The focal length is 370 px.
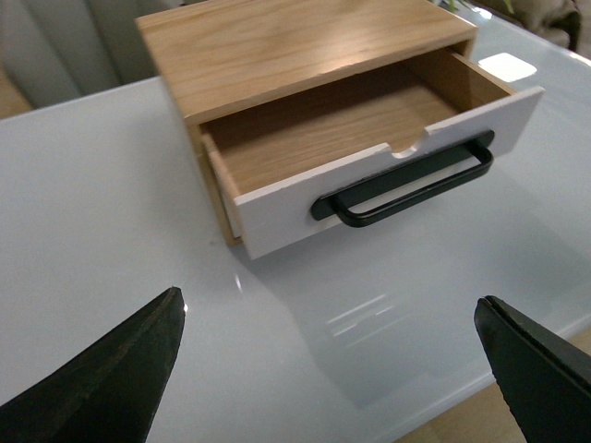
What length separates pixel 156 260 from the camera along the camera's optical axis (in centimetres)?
48.9

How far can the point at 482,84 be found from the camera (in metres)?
0.397

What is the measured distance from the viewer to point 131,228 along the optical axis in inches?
20.76

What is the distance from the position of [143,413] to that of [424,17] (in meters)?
0.493

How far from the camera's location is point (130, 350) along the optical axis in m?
0.074

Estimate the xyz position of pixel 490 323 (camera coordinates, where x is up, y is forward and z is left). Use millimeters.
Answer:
(-25, 96, -51)

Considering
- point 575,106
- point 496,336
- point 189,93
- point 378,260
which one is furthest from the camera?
point 575,106

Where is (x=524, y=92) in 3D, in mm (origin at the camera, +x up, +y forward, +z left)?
(129, 351, -221)

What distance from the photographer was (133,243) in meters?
0.510

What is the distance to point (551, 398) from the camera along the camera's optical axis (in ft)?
0.247

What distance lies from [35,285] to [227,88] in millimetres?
366

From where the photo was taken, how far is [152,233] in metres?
0.519

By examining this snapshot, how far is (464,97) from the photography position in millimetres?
423

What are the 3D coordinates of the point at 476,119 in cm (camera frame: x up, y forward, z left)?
(9.8, 33.6, -16.7)

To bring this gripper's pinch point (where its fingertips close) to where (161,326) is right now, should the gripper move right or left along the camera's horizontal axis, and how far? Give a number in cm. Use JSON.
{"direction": "left", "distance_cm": 4.0}

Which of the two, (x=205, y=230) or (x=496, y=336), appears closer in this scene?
(x=496, y=336)

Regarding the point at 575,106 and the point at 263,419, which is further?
the point at 575,106

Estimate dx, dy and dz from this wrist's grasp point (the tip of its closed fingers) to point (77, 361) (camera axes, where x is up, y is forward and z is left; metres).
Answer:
(-0.005, -0.031, 0.051)

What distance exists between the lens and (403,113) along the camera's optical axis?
43.5 centimetres

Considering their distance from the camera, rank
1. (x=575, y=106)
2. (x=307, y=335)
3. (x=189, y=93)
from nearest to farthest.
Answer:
(x=189, y=93)
(x=307, y=335)
(x=575, y=106)

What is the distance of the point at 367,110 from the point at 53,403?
1.426ft

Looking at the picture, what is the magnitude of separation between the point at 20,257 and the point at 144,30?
0.347 meters

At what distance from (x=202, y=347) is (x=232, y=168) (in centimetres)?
20.1

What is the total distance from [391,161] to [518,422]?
10.49 inches

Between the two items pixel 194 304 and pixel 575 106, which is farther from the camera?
pixel 575 106

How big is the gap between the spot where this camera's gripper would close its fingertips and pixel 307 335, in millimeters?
329

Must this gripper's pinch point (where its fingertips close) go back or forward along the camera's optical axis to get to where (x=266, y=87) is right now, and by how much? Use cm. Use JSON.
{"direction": "forward", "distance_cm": 24.5}
